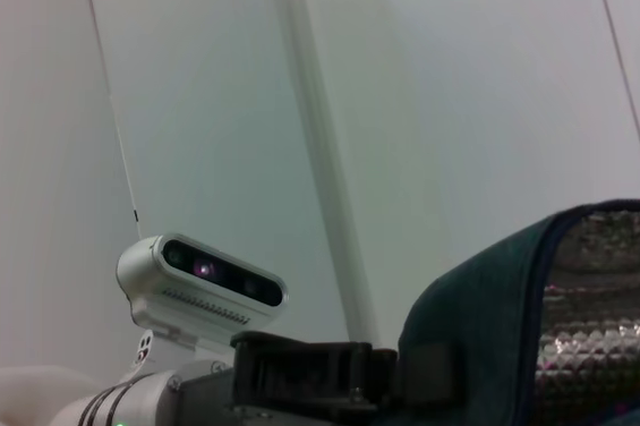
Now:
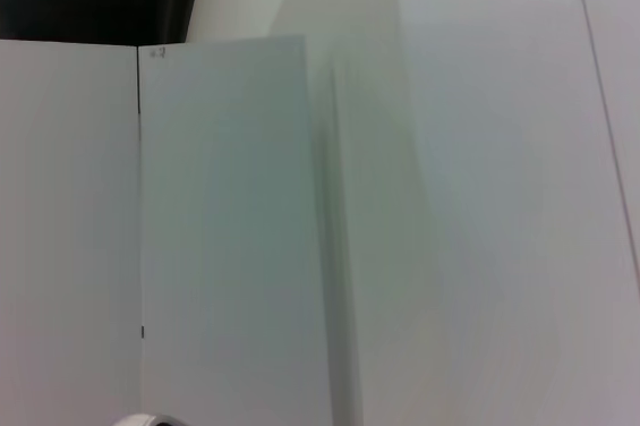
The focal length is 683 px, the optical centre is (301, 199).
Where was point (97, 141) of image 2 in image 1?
[52, 22]
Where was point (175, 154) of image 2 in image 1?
[135, 26]
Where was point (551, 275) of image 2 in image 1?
[534, 76]
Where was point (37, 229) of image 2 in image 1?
[10, 123]
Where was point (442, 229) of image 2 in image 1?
[420, 54]
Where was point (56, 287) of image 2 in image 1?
[41, 178]
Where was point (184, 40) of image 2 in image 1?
out of view
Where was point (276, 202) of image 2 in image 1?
[249, 61]
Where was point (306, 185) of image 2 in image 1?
[276, 39]
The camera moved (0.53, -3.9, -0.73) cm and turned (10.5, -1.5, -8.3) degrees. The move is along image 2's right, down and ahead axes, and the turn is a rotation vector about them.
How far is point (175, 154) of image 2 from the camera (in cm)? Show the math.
Same point in image 1: (135, 26)
Lens distortion: small
With the camera's turn undone = (135, 26) rotated by (-10.5, 1.5, 8.3) degrees = (175, 135)
Parallax in y = 135 - 154 = -19 px
Pixels from centre = 135 - 199 = -64 px
Depth = (focal length × move down - pixels from centre × move ahead) / parallax = (683 × (-3.9) - (-64) × (-0.73)) / (-19) = (-2663.7 - 46.72) / (-19) = -2710.42 / (-19) = 142.7 cm
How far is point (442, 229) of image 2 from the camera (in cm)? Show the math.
Same point in image 1: (420, 54)
Lens distortion: small
With the camera's turn undone = (420, 54) rotated by (-10.5, 1.5, 8.3) degrees = (446, 200)
Parallax in y = 200 - 229 = -29 px
Pixels from centre = 200 - 199 = 1 px
Depth = (focal length × move down - pixels from centre × move ahead) / parallax = (683 × (-3.9) - 1 × (-0.73)) / (-29) = (-2663.7 - (-0.73)) / (-29) = -2662.97 / (-29) = 91.8 cm
